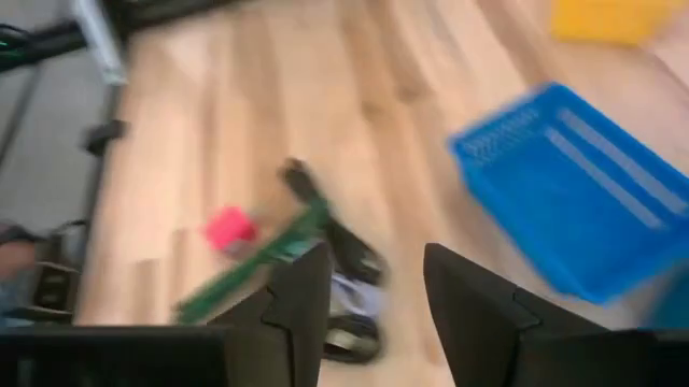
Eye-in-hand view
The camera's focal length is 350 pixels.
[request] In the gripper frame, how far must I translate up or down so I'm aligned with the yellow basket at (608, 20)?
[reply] The gripper should go 10.0 cm up.
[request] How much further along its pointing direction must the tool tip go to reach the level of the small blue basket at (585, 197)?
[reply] That'd be 18.5 cm.
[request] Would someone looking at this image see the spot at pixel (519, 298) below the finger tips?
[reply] Yes.
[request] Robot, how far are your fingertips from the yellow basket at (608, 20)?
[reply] It measures 40.4 cm.
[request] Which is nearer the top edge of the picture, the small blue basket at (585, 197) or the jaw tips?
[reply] The small blue basket at (585, 197) is closer to the top edge than the jaw tips.
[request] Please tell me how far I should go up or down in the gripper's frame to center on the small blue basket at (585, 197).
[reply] Shift 5.0 cm down.
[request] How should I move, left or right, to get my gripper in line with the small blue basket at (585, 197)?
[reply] For the small blue basket at (585, 197), it's right.
